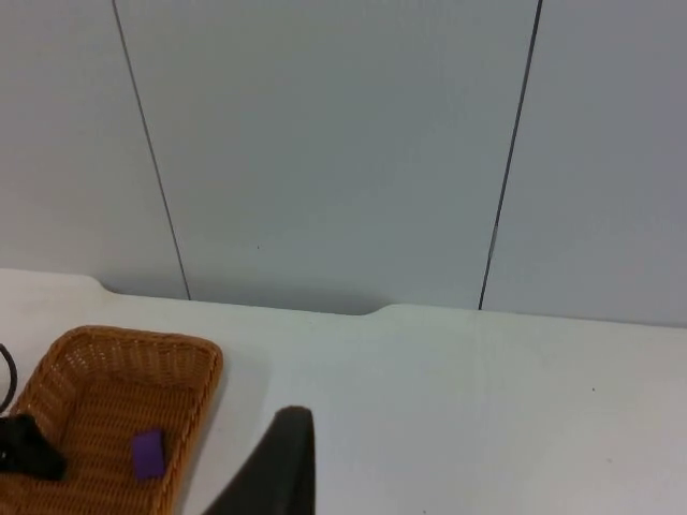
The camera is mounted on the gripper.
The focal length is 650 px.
- point-to-point distance the grey partition wall at 344,141–point 448,188: 125 mm.
- distance from camera to the grey partition wall at 344,141: 687 mm.
- nearest to cam (point 535,131|point 393,367): Point 535,131.
- the basket at 102,412 depth value: 734 mm.
- d(the basket at 102,412, point 393,367): 335 mm.
- point 382,100 camera depth: 645 mm.
- point 336,111 distance from point 523,181: 209 mm.
